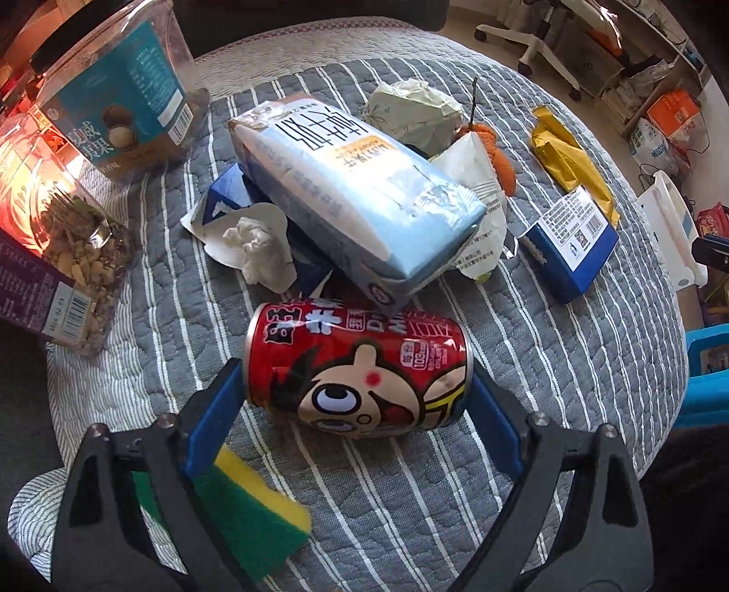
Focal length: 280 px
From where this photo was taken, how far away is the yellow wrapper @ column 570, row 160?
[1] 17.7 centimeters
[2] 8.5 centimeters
1
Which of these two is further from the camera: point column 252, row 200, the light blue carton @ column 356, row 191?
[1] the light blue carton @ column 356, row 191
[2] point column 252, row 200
2
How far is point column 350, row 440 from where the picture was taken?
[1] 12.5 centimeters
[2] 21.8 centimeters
1
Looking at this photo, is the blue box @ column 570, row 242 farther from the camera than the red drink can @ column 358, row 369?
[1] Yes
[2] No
1
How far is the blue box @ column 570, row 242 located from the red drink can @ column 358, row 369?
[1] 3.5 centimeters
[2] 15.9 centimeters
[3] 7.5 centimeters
2
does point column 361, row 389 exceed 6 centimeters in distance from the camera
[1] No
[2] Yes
2
